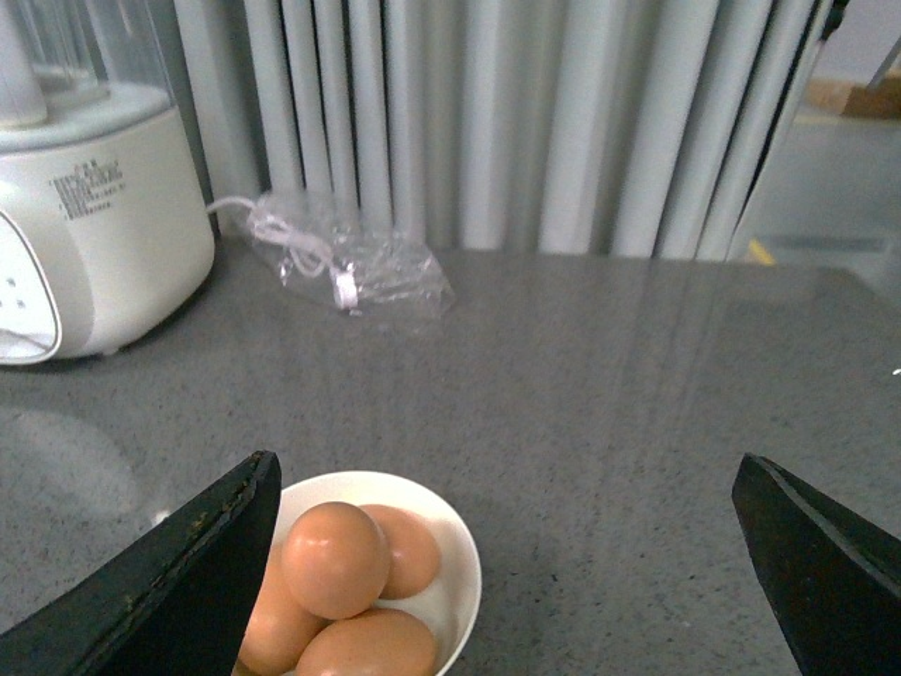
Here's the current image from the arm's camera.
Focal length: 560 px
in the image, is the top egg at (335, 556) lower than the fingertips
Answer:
yes
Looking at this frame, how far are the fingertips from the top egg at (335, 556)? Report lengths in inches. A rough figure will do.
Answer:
5
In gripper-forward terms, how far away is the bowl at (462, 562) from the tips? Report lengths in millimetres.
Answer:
97
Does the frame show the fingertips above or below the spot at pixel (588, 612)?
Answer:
above
